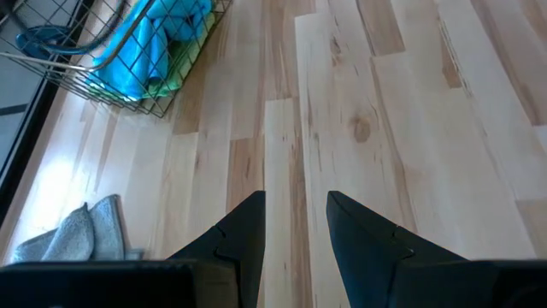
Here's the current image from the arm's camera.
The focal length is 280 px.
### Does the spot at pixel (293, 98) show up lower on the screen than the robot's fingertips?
No.

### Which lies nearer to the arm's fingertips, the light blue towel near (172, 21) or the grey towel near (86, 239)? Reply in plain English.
Nearer: the grey towel

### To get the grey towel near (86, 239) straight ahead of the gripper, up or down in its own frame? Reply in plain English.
Shift down.

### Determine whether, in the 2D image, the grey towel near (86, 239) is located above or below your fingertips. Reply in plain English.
The grey towel near (86, 239) appears below the fingertips in the 2D image.

